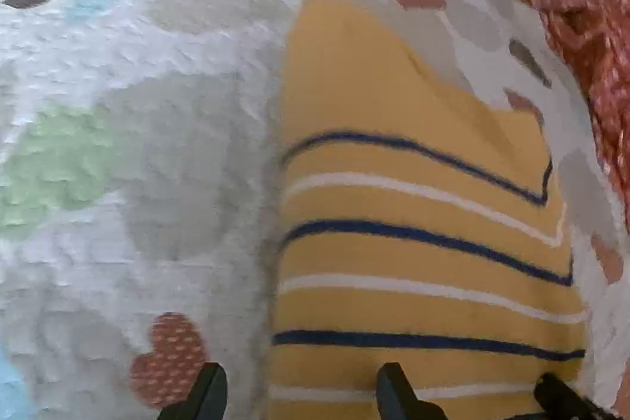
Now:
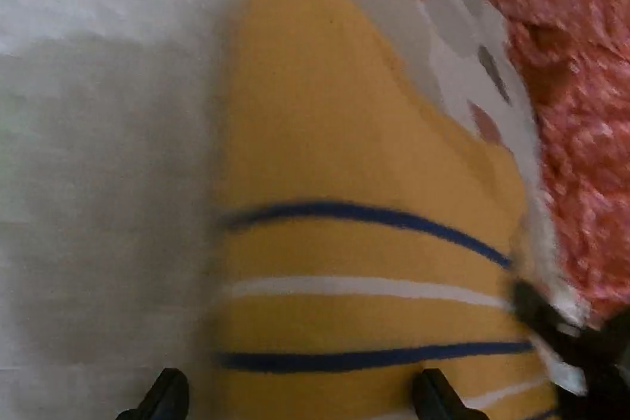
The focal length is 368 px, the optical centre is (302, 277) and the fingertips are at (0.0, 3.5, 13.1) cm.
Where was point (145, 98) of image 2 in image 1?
[217, 107]
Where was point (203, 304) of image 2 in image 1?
[267, 229]
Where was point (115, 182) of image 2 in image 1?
[200, 156]
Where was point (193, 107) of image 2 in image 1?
[253, 111]
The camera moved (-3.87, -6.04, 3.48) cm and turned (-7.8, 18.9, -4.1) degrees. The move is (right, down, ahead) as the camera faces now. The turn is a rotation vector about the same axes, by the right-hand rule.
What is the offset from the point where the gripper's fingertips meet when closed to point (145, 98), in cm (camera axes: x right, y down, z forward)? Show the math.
Match in image 1: (217, 107)
Lens distortion: noticeable, but triangulation still works here
Without the rotation = (217, 107) rotated by (7.8, -18.9, 4.1) degrees = (77, -3)
Parallax in y = -3 − 98 = -101 px
Pixels from centre = -3 − 277 = -280 px
Depth = (focal length × move down − pixels from centre × move ahead) / parallax = (368 × (-6.04) − (-280) × 3.48) / (-101) = (-2222.72 − (-974.4)) / (-101) = -1248.32 / (-101) = 12.4 cm
Right of the camera ≈ -6.2 cm
Down from the camera ≈ -7.1 cm
Offset = (right, down, depth) − fingertips = (-6.2, -7.1, 12.4) − (0.0, 3.5, 13.1) = (-6.2, -10.6, -0.7) cm
Between the fingers? no
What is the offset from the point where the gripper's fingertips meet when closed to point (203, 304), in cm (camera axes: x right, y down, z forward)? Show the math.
Match in image 1: (267, 229)
Lens distortion: small
Without the rotation = (267, 229) rotated by (7.8, -18.9, 4.1) degrees = (138, 162)
Parallax in y = 162 − 304 = -142 px
Pixels from centre = 162 − 277 = -115 px
Depth = (focal length × move down − pixels from centre × move ahead) / parallax = (368 × (-6.04) − (-115) × 3.48) / (-142) = (-2222.72 − (-400.2)) / (-142) = -1822.52 / (-142) = 12.8 cm
Right of the camera ≈ -3.6 cm
Down from the camera ≈ 1.0 cm
Offset = (right, down, depth) − fingertips = (-3.6, 1.0, 12.8) − (0.0, 3.5, 13.1) = (-3.6, -2.5, -0.3) cm
Between the fingers? no
